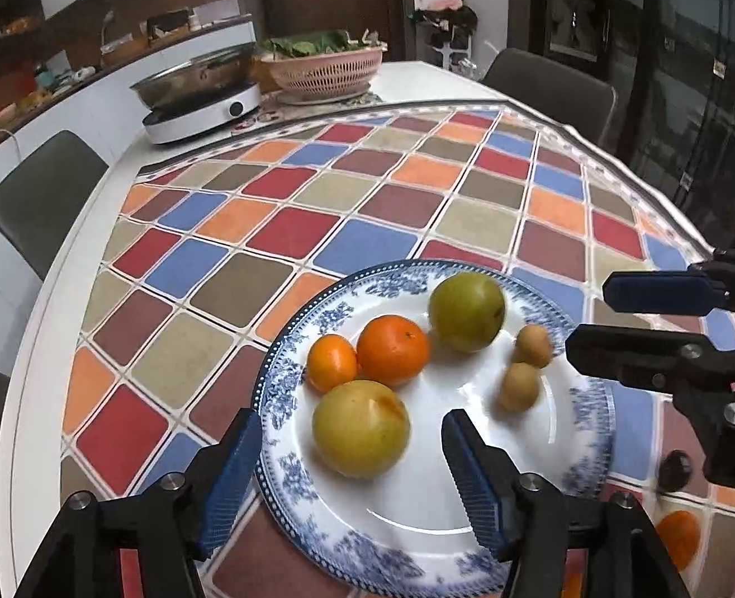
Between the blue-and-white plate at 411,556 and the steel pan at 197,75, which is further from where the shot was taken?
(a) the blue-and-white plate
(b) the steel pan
b
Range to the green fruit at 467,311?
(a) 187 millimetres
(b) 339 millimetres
a
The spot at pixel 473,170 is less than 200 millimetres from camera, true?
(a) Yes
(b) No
b
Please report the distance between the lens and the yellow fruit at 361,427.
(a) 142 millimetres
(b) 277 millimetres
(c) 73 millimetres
a
